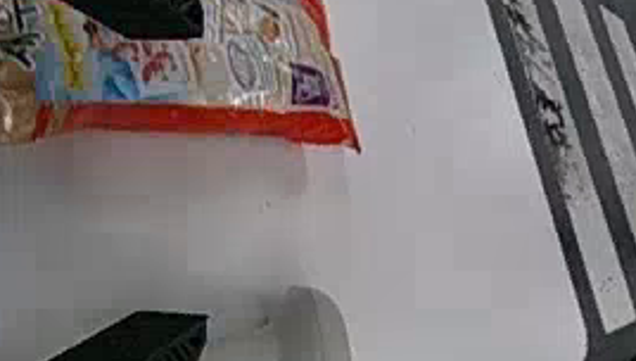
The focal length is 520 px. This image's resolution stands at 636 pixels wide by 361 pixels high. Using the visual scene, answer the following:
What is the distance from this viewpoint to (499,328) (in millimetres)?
440

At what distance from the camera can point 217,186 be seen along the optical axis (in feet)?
1.058

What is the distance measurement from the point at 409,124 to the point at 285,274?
194 mm

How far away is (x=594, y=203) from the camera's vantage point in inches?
97.73

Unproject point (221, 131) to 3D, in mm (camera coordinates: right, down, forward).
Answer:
(-54, -28, 306)

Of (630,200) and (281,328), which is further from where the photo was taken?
(630,200)

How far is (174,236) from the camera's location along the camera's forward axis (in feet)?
0.977

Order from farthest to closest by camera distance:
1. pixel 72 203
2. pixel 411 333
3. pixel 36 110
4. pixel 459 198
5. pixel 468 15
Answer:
1. pixel 468 15
2. pixel 459 198
3. pixel 411 333
4. pixel 72 203
5. pixel 36 110

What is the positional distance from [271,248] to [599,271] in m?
2.386

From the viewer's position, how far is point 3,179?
0.260m

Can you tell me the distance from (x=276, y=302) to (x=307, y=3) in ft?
0.663

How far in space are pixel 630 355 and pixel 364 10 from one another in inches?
95.26

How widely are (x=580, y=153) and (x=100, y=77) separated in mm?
2766

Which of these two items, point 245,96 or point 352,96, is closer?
point 245,96

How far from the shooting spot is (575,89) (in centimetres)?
282.4

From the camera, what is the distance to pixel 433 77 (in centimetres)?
50.5

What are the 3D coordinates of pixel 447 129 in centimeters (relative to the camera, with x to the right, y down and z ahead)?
(12.7, -5.0, 49.1)

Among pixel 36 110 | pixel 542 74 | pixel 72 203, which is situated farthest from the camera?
pixel 542 74

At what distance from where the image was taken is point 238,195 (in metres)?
0.329

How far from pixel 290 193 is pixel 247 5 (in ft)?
0.399

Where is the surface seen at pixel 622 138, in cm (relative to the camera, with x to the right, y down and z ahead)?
(196.1, -26.8, 306.8)

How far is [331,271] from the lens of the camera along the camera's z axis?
352 mm

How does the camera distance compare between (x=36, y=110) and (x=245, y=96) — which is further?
(x=245, y=96)
